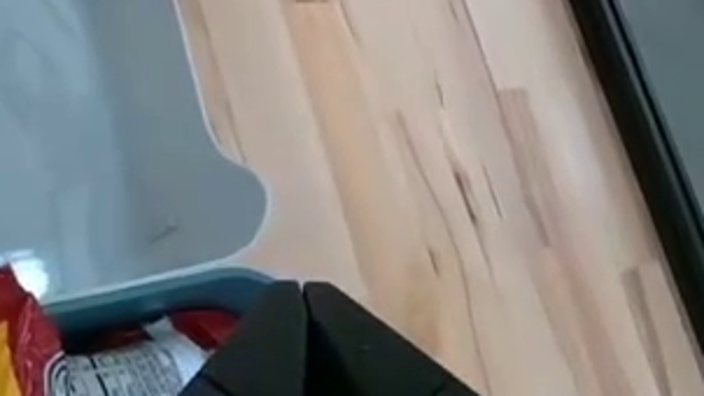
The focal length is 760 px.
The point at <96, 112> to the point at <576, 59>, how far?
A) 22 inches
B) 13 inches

B) 13 inches

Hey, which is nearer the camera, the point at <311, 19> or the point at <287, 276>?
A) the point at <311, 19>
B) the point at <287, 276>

B) the point at <287, 276>

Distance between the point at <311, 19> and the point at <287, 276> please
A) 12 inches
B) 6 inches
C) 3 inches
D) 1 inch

B) 6 inches

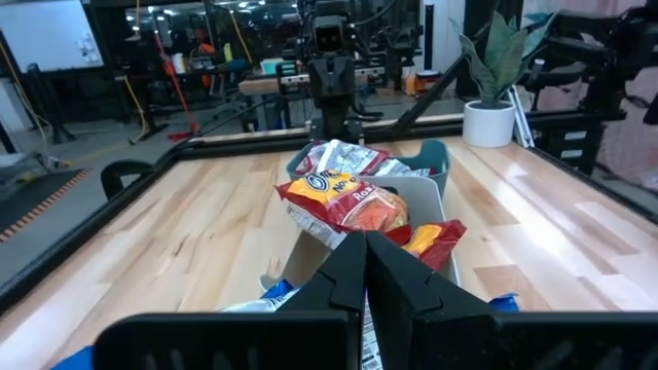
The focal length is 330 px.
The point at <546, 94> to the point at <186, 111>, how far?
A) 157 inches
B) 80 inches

A) 157 inches

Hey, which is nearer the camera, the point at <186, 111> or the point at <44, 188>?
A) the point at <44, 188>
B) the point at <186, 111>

A) the point at <44, 188>

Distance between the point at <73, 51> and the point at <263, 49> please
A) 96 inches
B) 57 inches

A) 96 inches

